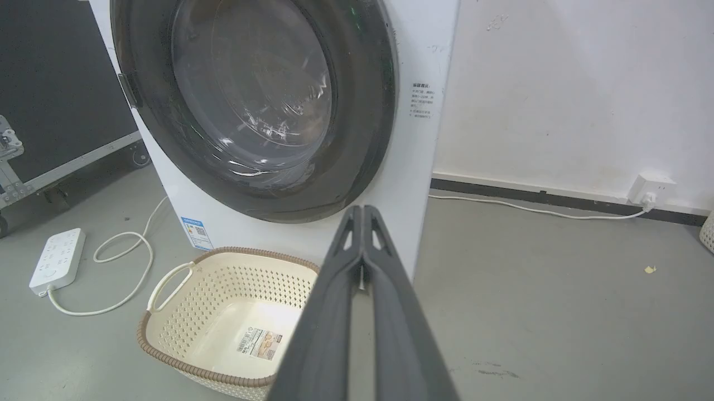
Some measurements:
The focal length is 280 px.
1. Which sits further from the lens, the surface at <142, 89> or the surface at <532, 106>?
the surface at <532, 106>
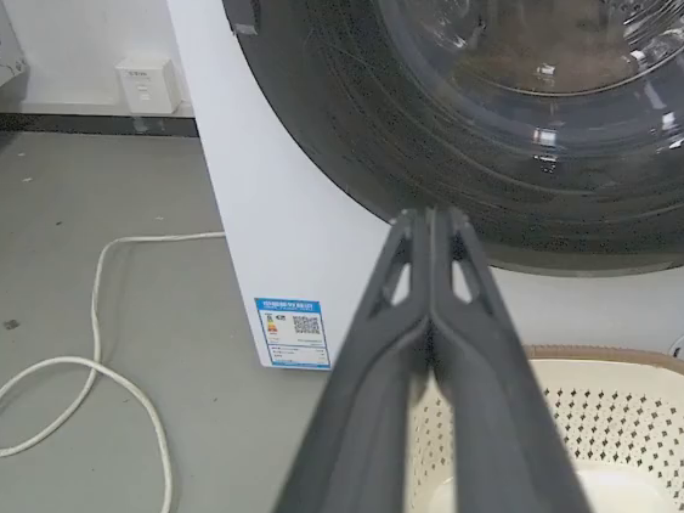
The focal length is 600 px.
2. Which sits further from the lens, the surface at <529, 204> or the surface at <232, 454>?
the surface at <232, 454>
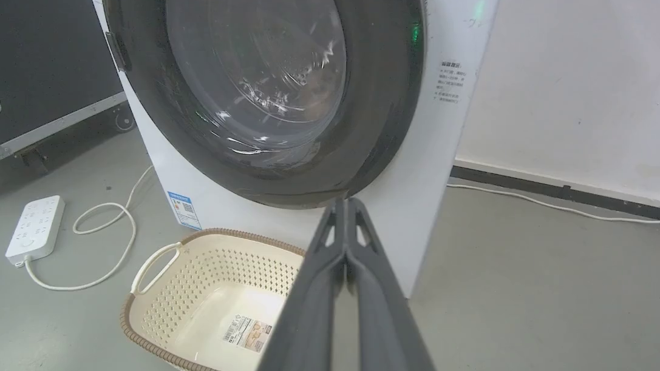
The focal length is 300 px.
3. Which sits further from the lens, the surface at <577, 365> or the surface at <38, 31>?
the surface at <38, 31>
